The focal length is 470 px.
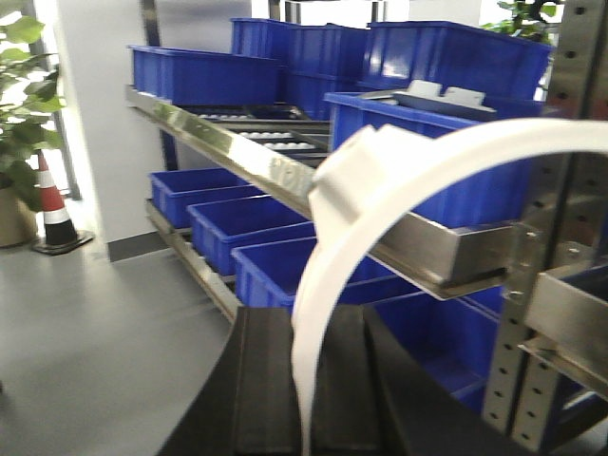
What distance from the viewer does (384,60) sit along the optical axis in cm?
110.7

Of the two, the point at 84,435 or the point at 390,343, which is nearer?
the point at 390,343

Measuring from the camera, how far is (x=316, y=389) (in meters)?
0.09

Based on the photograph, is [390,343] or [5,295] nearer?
[390,343]

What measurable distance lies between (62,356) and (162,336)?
0.38 meters

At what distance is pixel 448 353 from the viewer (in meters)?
1.41

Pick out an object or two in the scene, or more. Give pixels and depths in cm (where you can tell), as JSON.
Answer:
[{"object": "chunkier white fitting", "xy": [347, 175], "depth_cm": 9.2}, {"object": "leafy plant", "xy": [19, 85]}, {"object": "striped cone", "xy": [56, 218]}, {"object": "white pipe", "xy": [446, 157], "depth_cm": 8.2}]

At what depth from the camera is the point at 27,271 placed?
97.82 inches

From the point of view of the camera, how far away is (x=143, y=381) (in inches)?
68.44

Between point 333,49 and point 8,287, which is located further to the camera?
point 8,287

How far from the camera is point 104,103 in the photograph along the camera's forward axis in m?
2.22

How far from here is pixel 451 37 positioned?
0.94 meters

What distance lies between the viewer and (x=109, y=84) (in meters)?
2.20

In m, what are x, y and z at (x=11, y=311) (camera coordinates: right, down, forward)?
(-1.320, 0.435, 2.142)

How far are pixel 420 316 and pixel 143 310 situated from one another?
1.29 m

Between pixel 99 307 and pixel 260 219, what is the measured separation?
84.0 cm

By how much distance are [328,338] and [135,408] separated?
1746 mm

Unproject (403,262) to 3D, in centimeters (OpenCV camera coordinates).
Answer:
(17.1, 8.2, 80.8)
